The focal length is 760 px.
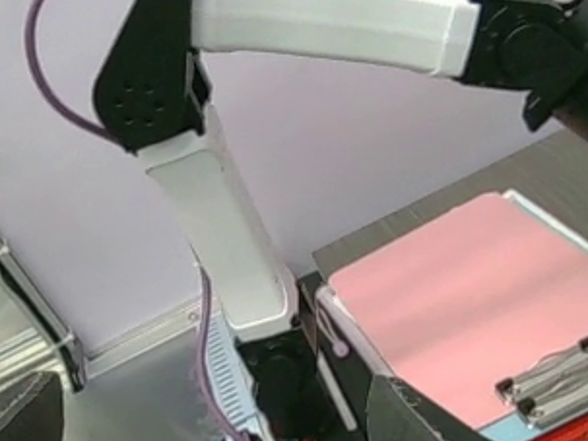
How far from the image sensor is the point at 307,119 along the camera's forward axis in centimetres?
93.8

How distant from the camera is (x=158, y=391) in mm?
874

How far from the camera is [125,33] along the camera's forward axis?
0.487m

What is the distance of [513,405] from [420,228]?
312 millimetres

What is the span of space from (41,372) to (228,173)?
0.577 m

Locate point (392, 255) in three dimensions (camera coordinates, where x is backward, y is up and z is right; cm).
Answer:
(-88.0, -4.1, 11.1)

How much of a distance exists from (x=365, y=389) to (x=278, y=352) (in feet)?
0.494

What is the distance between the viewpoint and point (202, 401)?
0.829 metres

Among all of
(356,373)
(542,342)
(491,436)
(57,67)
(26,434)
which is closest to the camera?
(26,434)

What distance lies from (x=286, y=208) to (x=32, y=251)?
1.059 feet

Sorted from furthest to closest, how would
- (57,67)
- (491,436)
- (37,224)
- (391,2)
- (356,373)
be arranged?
(37,224), (57,67), (356,373), (491,436), (391,2)

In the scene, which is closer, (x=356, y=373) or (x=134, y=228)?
(x=356, y=373)

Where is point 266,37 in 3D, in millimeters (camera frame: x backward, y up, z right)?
(-506, 117, -19)

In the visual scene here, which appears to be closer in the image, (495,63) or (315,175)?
(495,63)

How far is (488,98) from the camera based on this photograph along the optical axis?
38.77 inches

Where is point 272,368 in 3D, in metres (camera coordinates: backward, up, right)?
(-0.647, -0.127, -0.019)

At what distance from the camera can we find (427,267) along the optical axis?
83.8cm

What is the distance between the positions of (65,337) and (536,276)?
1.886 feet

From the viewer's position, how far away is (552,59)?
0.496 metres

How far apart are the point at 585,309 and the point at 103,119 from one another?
1.477ft

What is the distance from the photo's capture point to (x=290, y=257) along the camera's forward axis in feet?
3.326

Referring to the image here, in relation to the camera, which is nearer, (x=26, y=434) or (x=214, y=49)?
(x=26, y=434)

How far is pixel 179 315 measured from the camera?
0.977m
